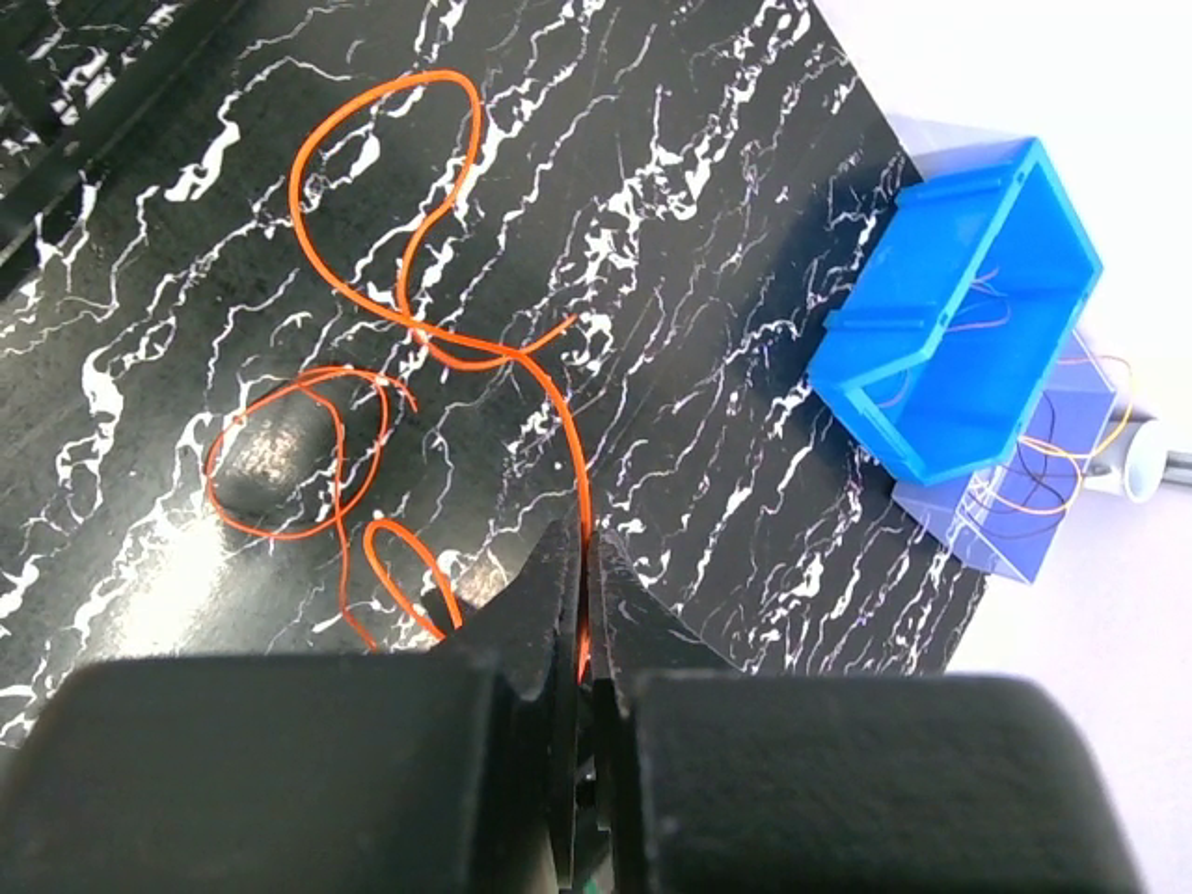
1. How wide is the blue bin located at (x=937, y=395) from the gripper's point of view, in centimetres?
17.6 centimetres
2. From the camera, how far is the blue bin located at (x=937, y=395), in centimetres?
65.8 centimetres
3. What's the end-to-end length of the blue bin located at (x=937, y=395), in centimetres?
27.3 centimetres
